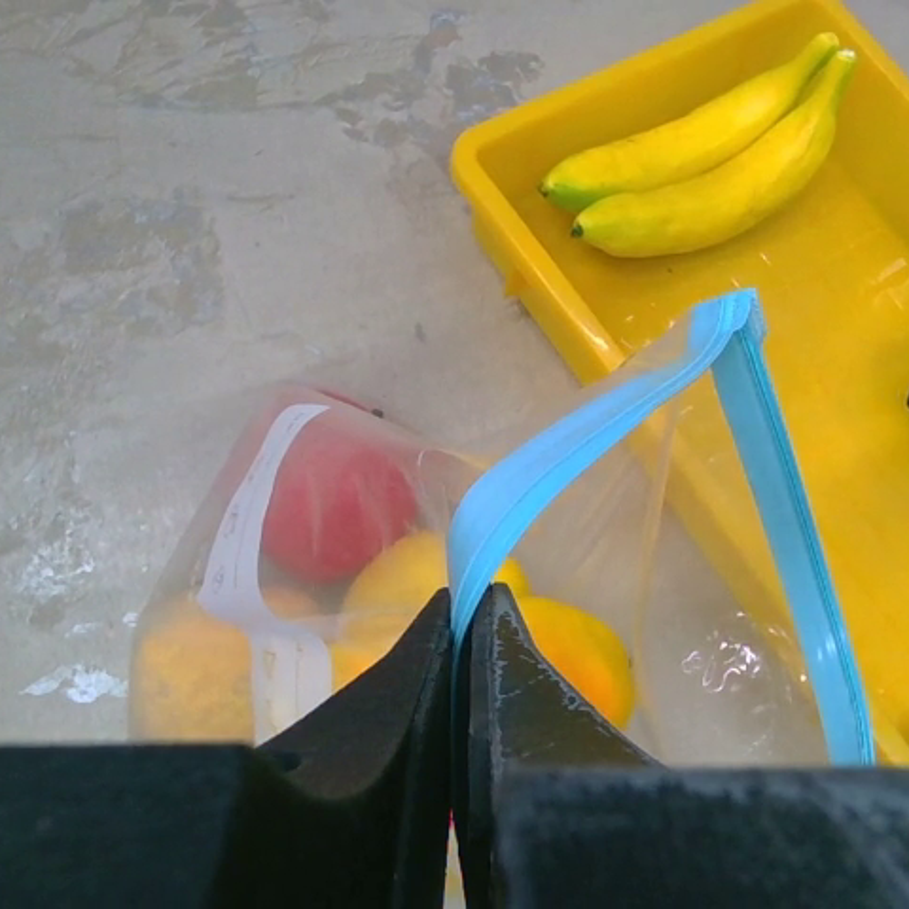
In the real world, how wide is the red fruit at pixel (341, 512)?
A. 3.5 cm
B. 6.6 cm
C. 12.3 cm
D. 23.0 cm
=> B
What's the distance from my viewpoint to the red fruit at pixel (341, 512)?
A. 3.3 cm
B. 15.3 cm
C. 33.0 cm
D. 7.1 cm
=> C
